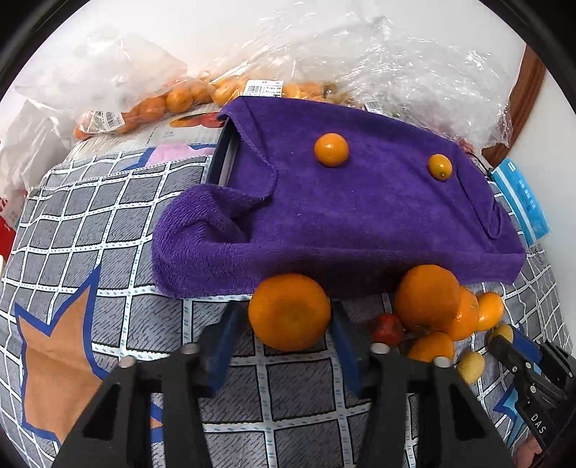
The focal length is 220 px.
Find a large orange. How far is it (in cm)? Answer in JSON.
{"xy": [288, 309], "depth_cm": 9.6}
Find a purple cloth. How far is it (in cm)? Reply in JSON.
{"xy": [351, 226], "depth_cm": 15.9}
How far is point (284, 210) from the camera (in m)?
0.16
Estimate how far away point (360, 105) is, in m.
0.24
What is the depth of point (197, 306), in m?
0.12
